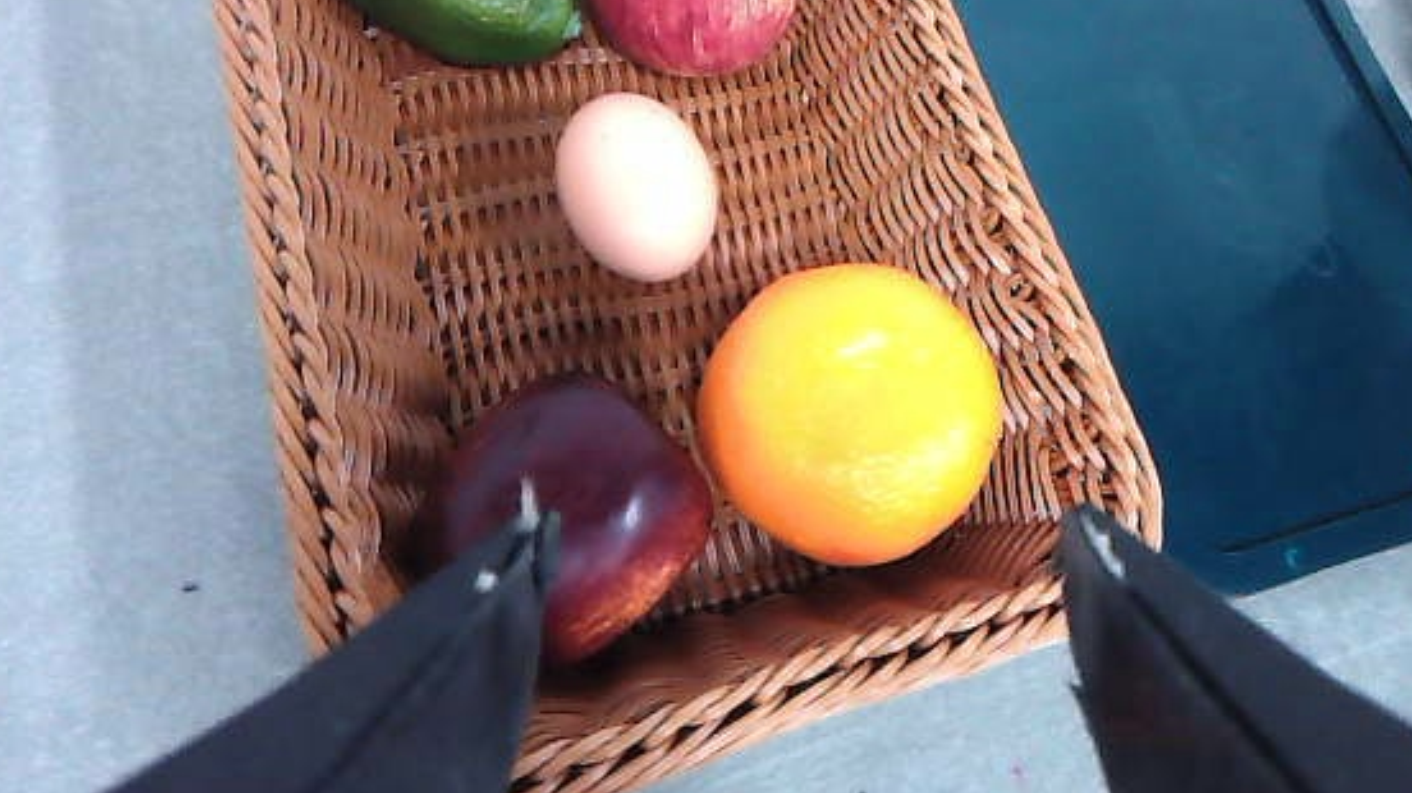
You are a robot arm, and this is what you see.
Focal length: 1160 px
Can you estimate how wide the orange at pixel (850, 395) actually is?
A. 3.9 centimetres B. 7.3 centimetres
B
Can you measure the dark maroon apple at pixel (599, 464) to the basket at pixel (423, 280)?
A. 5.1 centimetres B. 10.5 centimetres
B
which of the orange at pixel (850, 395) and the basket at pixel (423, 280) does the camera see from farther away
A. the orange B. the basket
B
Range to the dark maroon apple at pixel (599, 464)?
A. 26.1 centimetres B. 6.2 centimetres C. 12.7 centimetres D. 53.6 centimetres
A
